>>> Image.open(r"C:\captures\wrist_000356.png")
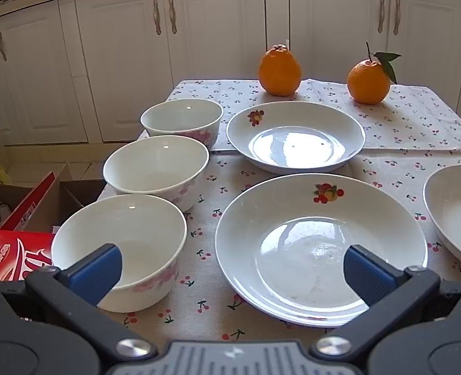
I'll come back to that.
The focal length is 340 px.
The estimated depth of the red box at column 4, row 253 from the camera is 19.4 inches.
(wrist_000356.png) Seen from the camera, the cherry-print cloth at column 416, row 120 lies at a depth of 20.5 inches.
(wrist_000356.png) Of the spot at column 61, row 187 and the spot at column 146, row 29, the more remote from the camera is the spot at column 146, row 29.
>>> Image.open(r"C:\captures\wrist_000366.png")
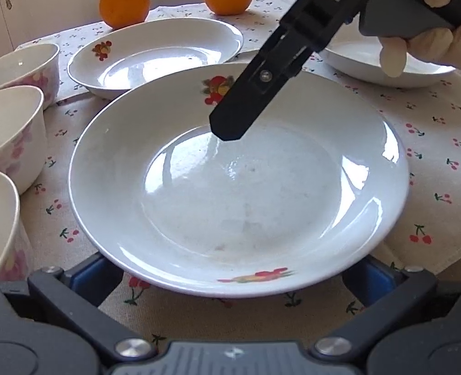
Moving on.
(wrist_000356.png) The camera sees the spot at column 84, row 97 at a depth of 53.6 inches.
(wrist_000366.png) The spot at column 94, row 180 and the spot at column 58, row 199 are 3.0 inches apart.
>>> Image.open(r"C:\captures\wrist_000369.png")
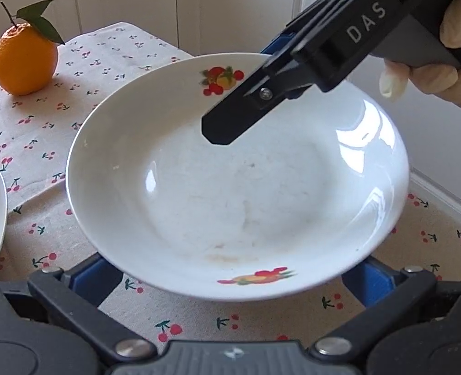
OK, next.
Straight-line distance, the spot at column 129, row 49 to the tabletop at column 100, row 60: 1.8 inches.
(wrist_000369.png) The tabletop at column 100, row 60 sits 15.3 inches from the camera.
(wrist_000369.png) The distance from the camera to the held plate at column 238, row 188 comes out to 7.0 inches.
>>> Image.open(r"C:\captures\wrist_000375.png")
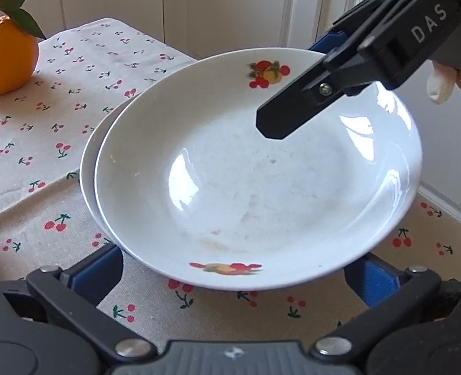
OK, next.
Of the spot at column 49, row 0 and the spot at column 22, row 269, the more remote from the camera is the spot at column 49, row 0.
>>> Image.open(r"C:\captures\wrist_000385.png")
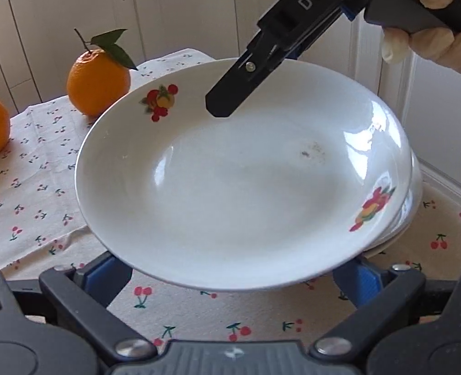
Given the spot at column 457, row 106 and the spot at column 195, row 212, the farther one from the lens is the spot at column 457, row 106.
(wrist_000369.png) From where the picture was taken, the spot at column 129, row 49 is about 16.2 inches away.
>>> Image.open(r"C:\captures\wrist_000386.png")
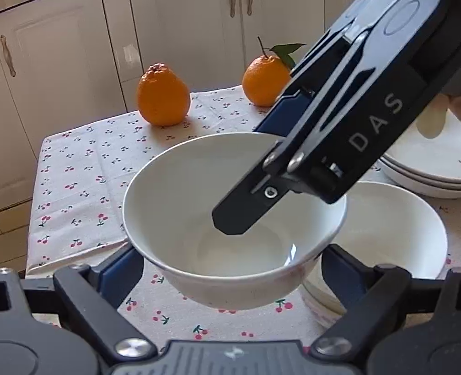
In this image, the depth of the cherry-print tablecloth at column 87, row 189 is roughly 15.6 inches.
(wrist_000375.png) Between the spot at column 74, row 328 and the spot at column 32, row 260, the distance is 5.2 inches.
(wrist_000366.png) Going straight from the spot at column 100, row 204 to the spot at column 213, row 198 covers 2.3 inches.
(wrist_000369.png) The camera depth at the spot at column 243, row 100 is 5.7 inches.
